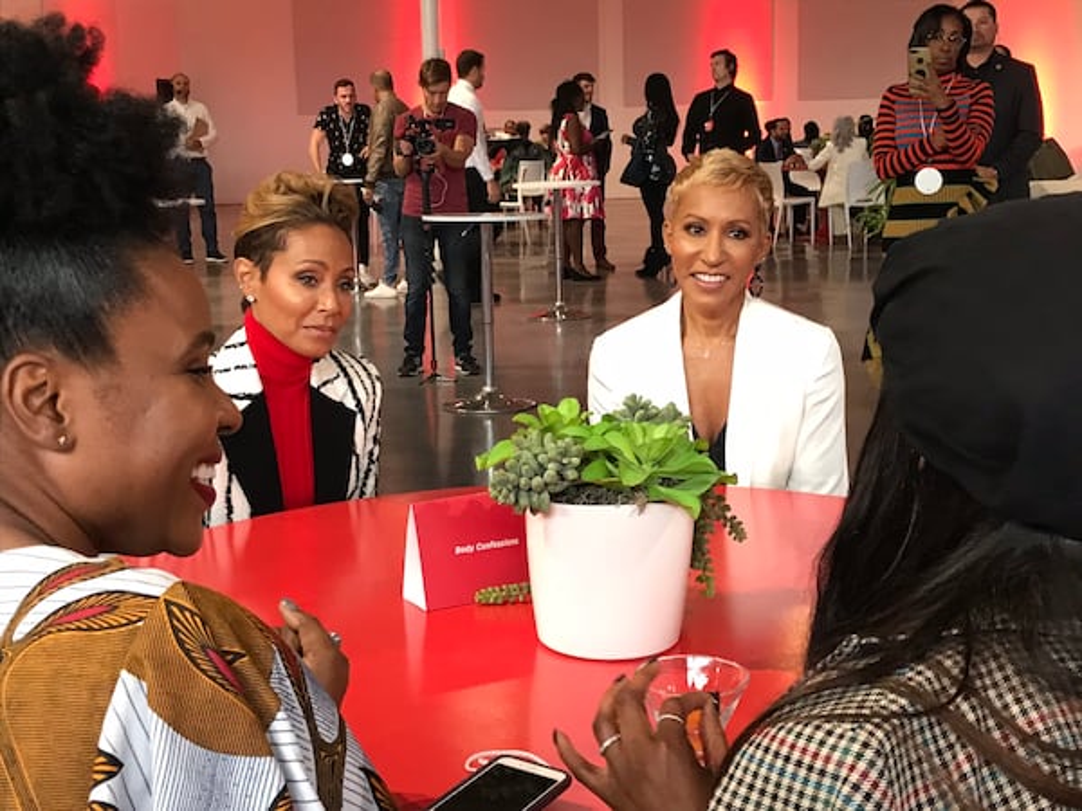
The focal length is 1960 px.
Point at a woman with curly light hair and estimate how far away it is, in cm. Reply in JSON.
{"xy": [294, 355], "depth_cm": 283.1}
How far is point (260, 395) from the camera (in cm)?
279.5
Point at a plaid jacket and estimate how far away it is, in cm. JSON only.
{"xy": [913, 739], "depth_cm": 149.9}
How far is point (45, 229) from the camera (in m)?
1.56
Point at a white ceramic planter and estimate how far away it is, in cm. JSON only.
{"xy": [608, 577], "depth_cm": 200.6}
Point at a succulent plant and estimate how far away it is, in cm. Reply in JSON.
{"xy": [614, 467], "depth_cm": 199.5}
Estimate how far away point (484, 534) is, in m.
2.19
